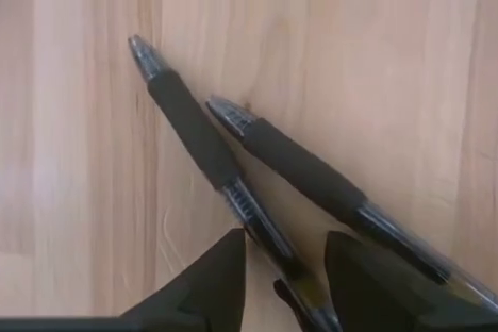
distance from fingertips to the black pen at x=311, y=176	3 cm
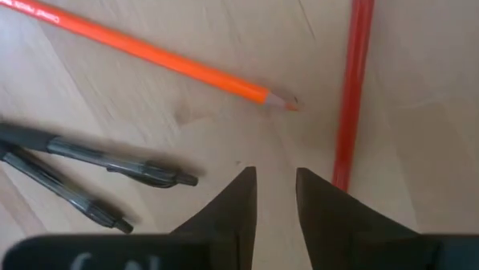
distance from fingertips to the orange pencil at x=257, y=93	4 cm
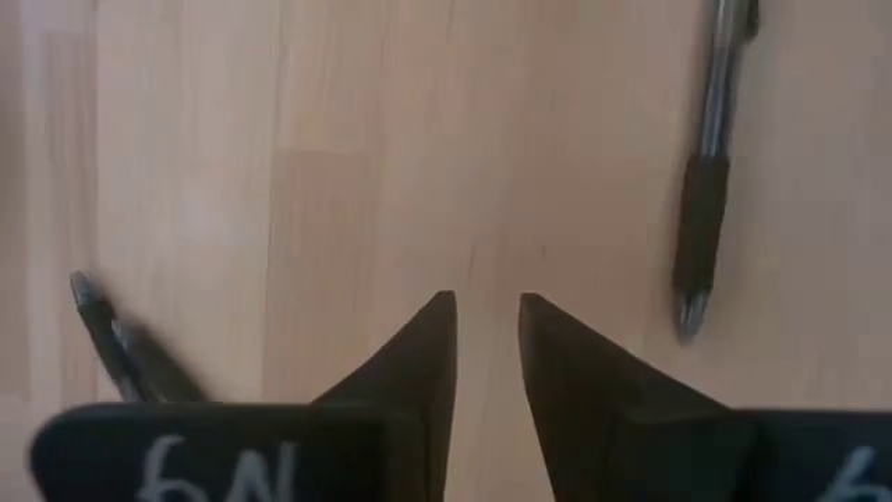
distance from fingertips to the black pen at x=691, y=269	7 cm
